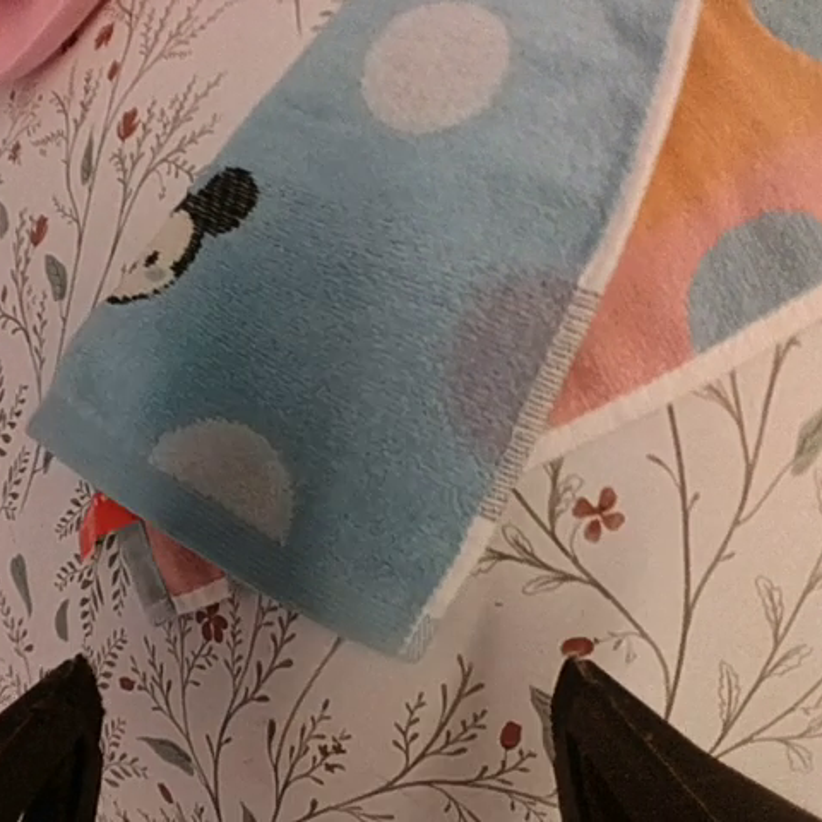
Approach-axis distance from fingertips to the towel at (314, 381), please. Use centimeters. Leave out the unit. 7.9
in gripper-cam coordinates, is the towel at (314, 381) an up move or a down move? up
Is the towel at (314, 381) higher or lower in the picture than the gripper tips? higher
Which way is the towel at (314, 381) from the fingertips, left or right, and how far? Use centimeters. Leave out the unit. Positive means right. -0.4
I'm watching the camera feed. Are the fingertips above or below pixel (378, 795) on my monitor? above
